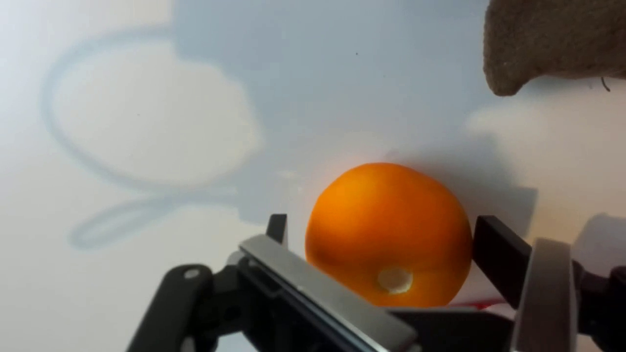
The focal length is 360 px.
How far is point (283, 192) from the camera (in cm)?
19.5
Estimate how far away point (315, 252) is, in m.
0.161
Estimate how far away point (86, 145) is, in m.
0.198
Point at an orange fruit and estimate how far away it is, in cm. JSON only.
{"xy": [389, 210], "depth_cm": 15.0}
